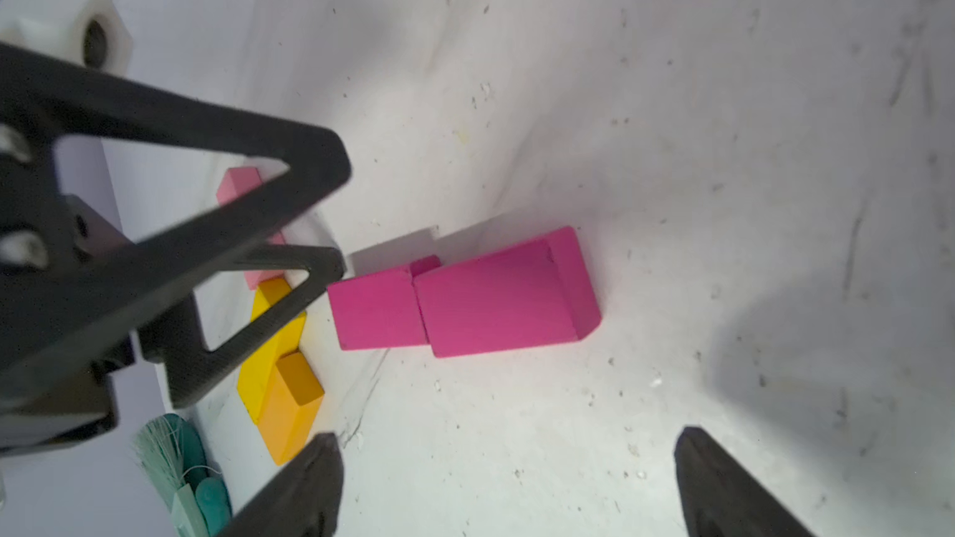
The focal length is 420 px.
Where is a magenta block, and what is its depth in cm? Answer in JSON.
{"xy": [514, 298], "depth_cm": 12.5}
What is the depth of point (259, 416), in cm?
25.9
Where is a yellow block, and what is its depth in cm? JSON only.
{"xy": [294, 397], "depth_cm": 22.7}
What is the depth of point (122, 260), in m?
0.088
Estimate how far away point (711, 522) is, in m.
0.081
